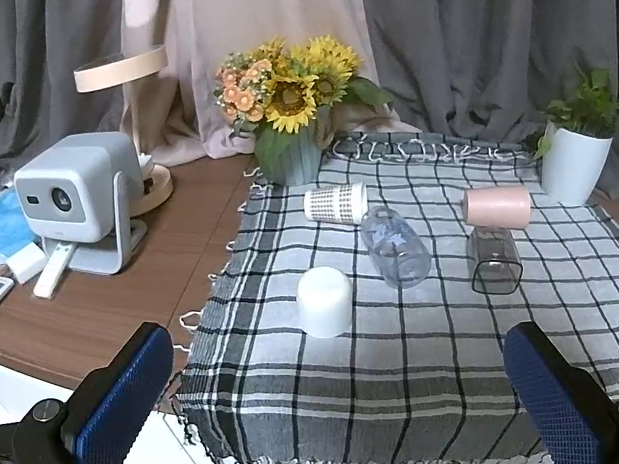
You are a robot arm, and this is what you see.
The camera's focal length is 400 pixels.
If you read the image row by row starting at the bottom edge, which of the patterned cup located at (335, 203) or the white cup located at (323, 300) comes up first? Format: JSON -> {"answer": "the white cup"}
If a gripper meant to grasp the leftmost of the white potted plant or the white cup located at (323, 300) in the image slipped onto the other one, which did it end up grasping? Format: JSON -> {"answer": "the white potted plant"}
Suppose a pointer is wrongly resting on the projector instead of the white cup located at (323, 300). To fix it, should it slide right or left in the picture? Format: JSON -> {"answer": "right"}
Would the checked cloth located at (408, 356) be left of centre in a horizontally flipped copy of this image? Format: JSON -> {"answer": "yes"}
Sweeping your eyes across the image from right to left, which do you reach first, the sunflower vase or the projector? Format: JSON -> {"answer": "the sunflower vase"}
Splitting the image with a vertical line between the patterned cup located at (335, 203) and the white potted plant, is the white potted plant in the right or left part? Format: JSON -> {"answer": "right"}
